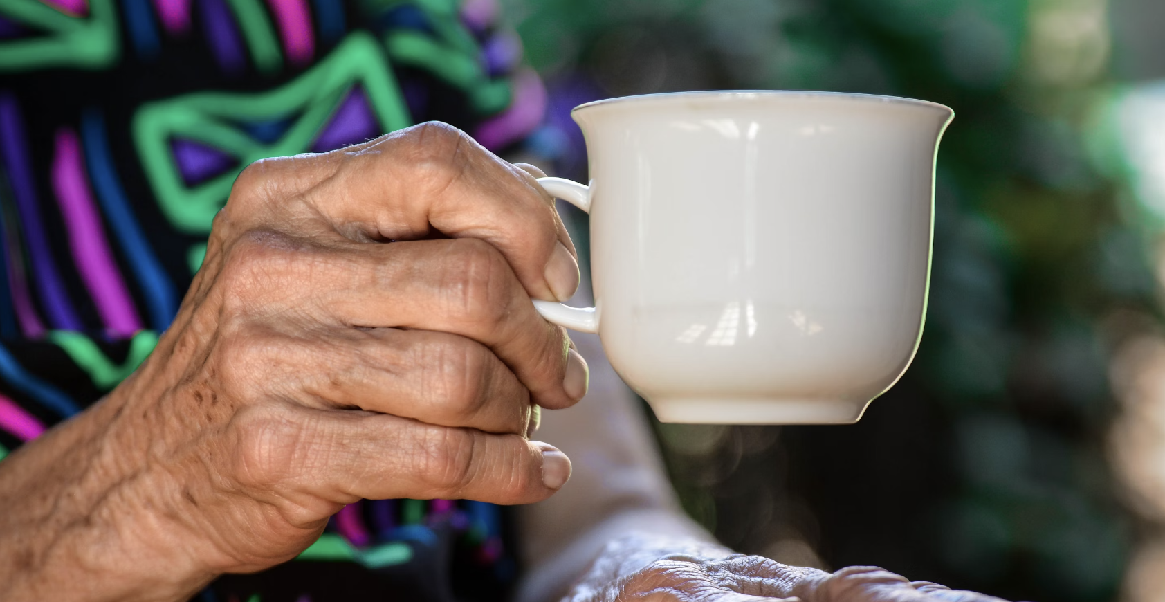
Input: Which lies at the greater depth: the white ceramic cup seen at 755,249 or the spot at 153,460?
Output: The spot at 153,460
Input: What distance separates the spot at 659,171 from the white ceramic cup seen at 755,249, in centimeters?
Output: Around 2.9 centimeters
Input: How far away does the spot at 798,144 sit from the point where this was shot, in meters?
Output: Around 0.325 meters
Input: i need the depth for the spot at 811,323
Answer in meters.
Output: Around 0.331 meters
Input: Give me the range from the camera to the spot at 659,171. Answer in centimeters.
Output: Around 33.8 centimeters
